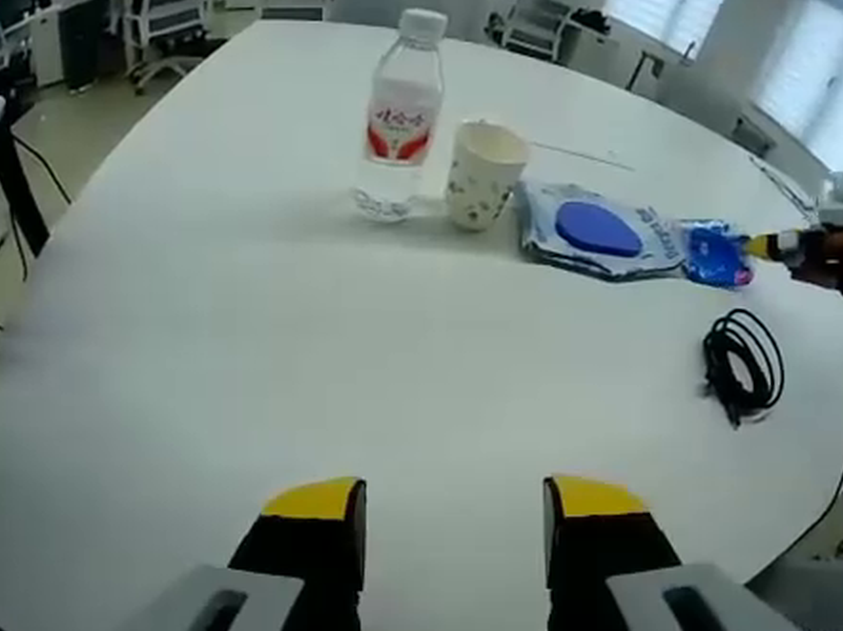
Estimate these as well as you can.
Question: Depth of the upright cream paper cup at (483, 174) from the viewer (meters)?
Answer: Depth: 0.305m.

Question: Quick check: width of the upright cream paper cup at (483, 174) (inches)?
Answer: About 2.2in.

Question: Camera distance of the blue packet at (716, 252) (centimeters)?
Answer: About 42.9cm from the camera.

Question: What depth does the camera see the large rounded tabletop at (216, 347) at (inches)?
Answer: Somewhere near 8.7in.

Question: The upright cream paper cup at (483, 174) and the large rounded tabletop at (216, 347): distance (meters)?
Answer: They're about 0.232m apart.

